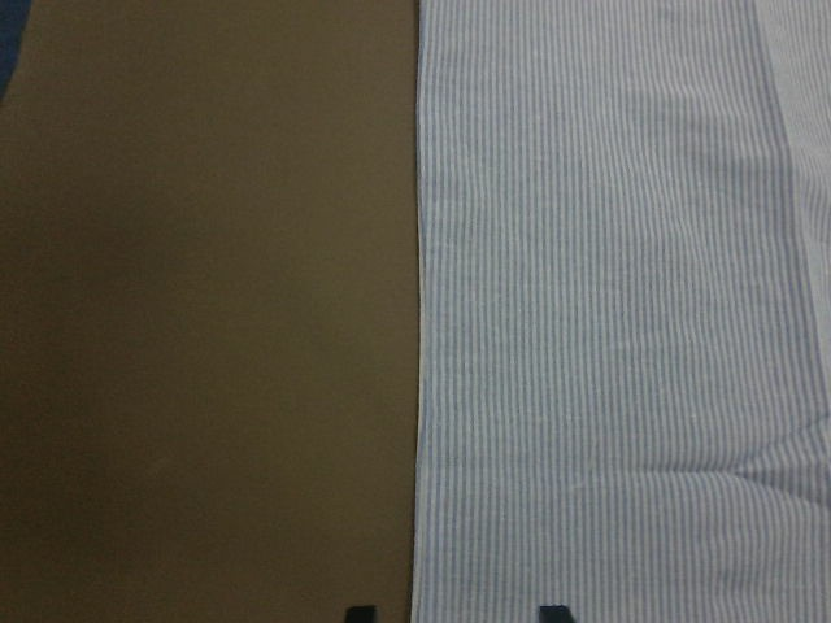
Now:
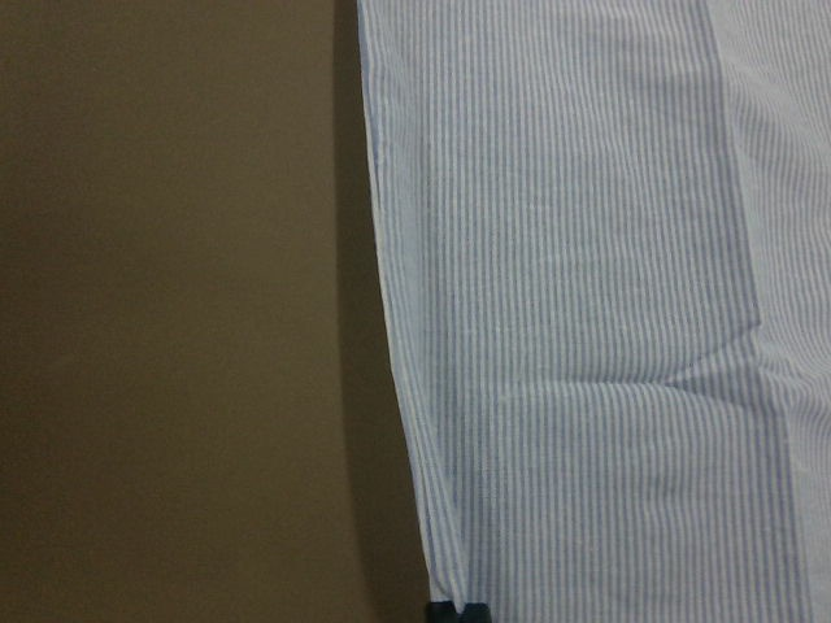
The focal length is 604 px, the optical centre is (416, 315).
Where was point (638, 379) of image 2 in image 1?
[708, 469]
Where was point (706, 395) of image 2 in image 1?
[775, 487]
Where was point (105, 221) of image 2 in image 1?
[190, 302]
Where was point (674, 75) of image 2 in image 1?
[743, 158]
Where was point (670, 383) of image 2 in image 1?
[740, 473]
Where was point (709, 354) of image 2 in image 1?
[778, 444]
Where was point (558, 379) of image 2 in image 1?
[629, 469]
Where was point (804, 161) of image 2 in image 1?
out of view
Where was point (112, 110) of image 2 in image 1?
[197, 191]
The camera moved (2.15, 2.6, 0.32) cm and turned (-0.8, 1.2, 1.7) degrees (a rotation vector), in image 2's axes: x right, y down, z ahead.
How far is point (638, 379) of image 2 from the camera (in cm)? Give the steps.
In image 1: (708, 469)
Lens distortion: small
With the camera's turn undone = (708, 469) rotated by (0.8, -1.2, -1.7) degrees = (696, 450)
Disparity in y = 450 − 379 = 71 px
Pixels from centre = 450 − 315 = 135 px
Depth = (focal length × move down − pixels from centre × move ahead) ÷ disparity = (604 × 2.6 − 135 × 0.32) ÷ 71 = (1570.4 − 43.2) ÷ 71 = 1527.2 ÷ 71 = 21.5 cm
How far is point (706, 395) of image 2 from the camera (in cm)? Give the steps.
In image 1: (775, 487)
Lens distortion: small
With the camera's turn undone = (775, 487) rotated by (0.8, -1.2, -1.7) degrees = (762, 466)
Disparity in y = 466 − 395 = 71 px
Pixels from centre = 466 − 315 = 151 px
Depth = (focal length × move down − pixels from centre × move ahead) ÷ disparity = (604 × 2.6 − 151 × 0.32) ÷ 71 = (1570.4 − 48.32) ÷ 71 = 1522.08 ÷ 71 = 21.4 cm
